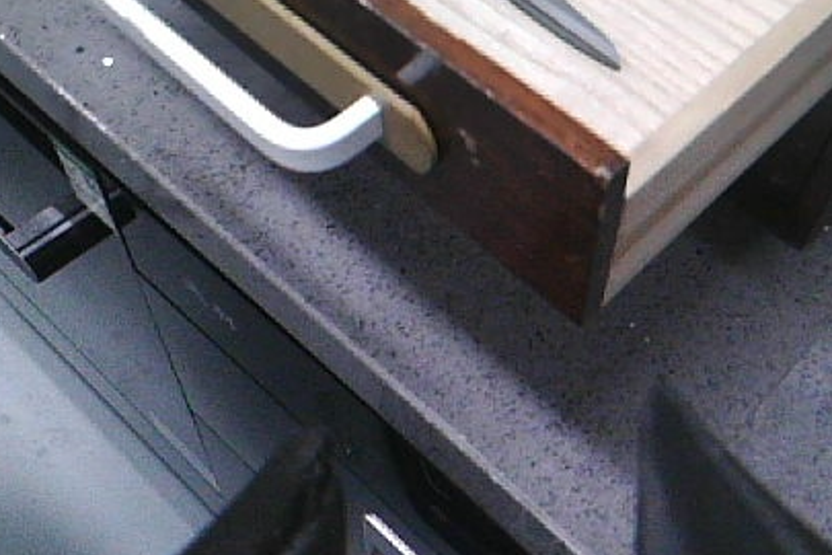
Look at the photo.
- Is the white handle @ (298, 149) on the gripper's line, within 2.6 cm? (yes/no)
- no
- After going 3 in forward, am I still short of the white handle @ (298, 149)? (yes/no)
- yes
